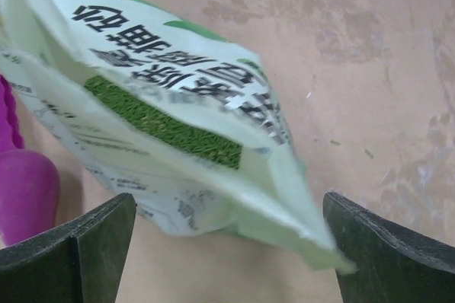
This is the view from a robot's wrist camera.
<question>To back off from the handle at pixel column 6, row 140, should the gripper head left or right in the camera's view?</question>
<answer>right</answer>
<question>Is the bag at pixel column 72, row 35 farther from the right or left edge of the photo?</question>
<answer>right</answer>
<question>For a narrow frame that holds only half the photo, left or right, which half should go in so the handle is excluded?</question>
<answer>right</answer>
